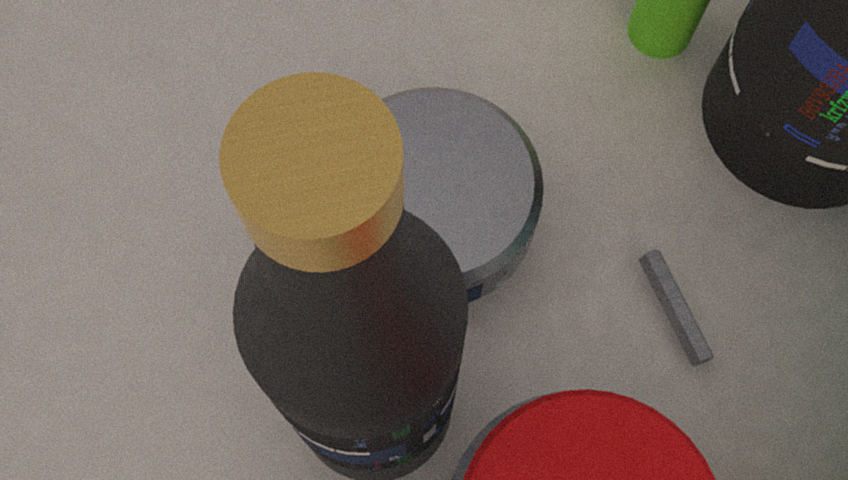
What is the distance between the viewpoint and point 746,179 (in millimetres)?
402

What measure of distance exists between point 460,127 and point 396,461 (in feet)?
0.44

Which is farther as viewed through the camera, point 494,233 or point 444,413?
point 494,233

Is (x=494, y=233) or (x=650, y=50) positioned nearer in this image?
(x=494, y=233)

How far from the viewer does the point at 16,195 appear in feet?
1.32

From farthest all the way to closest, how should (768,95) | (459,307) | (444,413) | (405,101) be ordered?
(405,101), (768,95), (444,413), (459,307)

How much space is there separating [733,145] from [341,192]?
0.28m

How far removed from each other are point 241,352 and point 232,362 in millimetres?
146

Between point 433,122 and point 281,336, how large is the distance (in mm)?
181

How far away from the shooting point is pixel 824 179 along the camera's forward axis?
14.76 inches

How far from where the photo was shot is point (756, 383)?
377 mm

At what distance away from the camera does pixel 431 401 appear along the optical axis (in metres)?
0.25

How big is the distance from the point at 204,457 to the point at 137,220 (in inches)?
4.06

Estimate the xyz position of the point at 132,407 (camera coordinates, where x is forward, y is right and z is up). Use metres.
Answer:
(0.374, -0.113, -0.065)

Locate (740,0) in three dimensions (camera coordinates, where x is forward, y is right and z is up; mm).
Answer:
(436, 144, 109)

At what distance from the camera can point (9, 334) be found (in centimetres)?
38.3

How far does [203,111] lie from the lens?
1.368ft

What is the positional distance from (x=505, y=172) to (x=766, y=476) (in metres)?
0.15

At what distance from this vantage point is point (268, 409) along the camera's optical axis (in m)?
0.37

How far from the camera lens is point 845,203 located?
0.40 metres

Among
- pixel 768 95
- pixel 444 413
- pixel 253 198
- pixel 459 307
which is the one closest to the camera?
pixel 253 198

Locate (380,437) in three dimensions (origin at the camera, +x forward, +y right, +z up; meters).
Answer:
(0.258, -0.012, -0.053)
